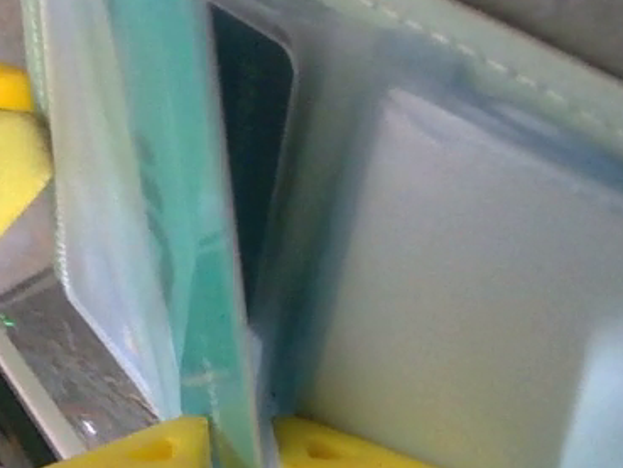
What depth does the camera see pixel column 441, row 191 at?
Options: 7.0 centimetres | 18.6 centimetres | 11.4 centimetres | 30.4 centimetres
7.0 centimetres

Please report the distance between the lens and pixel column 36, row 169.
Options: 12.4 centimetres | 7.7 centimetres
12.4 centimetres

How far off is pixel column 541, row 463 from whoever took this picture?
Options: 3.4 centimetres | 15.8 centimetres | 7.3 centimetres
7.3 centimetres

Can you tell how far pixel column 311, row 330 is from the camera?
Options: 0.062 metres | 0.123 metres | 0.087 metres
0.087 metres

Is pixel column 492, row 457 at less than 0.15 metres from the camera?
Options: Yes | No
Yes

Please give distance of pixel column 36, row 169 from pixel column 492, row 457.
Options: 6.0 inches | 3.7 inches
3.7 inches

